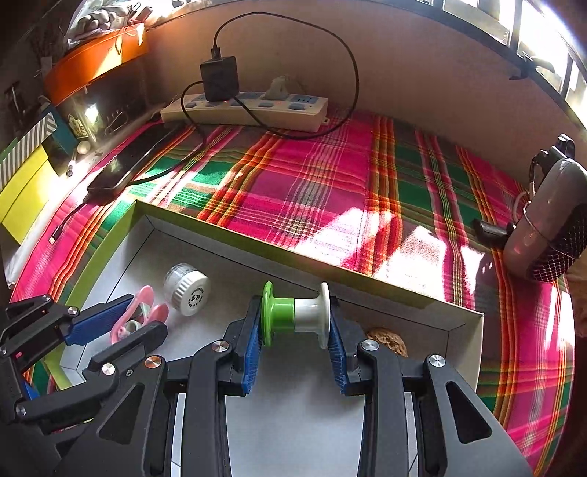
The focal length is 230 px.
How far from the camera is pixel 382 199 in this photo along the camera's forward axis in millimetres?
187

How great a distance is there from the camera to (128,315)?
106mm

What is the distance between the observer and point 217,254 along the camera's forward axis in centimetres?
14.7

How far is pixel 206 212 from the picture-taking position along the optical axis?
17.3 cm

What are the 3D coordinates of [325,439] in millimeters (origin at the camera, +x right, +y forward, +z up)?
(18, 87, -104)

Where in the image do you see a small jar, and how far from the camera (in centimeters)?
(187, 288), 10.8 centimeters

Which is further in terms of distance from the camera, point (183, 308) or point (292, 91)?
point (292, 91)

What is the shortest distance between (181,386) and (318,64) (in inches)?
15.50

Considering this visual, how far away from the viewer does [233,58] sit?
228 mm

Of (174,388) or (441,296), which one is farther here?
(441,296)

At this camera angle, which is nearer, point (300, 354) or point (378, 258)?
point (300, 354)

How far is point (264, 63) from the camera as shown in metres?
0.28

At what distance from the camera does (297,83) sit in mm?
298

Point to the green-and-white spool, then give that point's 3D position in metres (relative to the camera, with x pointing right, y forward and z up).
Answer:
(297,315), at (0.002, 0.098, -0.031)

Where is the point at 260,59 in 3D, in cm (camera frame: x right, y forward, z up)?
(-5.2, 27.6, 30.7)

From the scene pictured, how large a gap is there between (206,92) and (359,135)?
8.80 inches

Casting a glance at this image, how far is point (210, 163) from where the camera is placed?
0.21m

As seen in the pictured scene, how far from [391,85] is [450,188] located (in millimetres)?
186

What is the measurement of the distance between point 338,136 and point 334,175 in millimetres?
82
